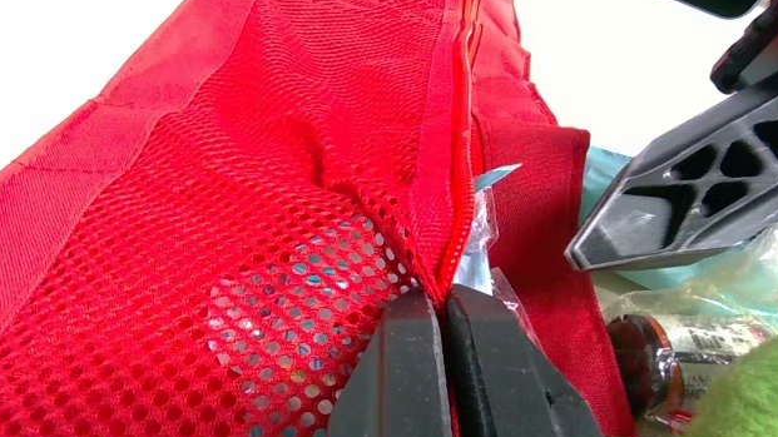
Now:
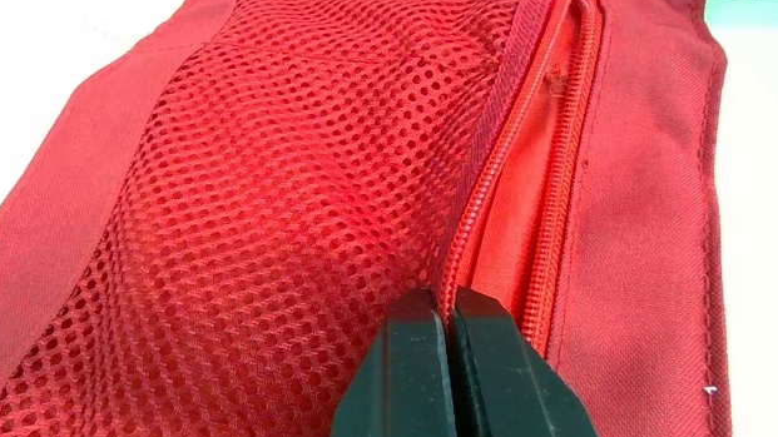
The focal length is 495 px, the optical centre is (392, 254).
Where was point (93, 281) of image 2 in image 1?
out of view
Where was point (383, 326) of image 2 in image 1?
on the gripper
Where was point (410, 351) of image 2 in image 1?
on the gripper
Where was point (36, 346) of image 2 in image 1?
out of view
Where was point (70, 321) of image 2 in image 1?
out of view
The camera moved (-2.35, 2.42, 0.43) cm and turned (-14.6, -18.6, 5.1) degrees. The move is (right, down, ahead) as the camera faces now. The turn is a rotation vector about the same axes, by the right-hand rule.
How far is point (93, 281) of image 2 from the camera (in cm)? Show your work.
Same point in image 1: out of view, so can't triangulate
Depth by eye ≈ 12.1 cm
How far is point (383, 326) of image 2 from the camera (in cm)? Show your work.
Same point in image 1: it moves with the camera, so can't triangulate
Depth by eye ≈ 7.4 cm
